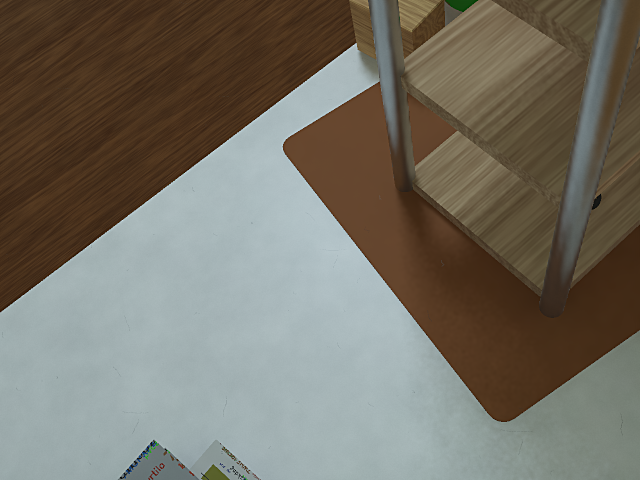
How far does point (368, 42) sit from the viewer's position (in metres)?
0.810

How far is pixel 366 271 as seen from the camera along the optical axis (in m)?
0.711

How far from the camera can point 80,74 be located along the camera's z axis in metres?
0.932

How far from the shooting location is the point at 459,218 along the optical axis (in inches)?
27.67

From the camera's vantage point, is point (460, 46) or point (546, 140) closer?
point (546, 140)

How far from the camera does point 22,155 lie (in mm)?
954

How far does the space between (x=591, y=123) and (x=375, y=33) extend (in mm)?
194

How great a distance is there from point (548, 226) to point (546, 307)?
0.079m

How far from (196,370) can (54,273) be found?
0.189m

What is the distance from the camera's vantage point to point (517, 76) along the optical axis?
0.581 meters

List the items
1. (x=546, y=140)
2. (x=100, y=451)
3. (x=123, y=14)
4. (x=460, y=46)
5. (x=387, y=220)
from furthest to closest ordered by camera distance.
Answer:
(x=123, y=14) > (x=387, y=220) > (x=100, y=451) > (x=460, y=46) > (x=546, y=140)

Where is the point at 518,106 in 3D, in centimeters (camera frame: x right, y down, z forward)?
(14.6, -9.8, 56.8)

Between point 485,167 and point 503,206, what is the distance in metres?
0.045

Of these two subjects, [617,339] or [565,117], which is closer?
[565,117]

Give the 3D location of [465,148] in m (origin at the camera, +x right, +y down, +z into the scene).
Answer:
(0.139, -0.087, 0.738)

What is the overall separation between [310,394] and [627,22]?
1.354 feet

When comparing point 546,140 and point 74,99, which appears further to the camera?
point 74,99

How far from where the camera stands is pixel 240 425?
2.166 ft

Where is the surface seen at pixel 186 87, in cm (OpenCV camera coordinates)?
(-18.3, -20.9, 106.2)

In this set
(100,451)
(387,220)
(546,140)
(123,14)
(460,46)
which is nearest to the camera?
(546,140)

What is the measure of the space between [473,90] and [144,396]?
38.4 cm

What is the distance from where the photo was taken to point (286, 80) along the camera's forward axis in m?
1.192

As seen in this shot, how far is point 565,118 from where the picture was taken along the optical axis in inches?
21.92
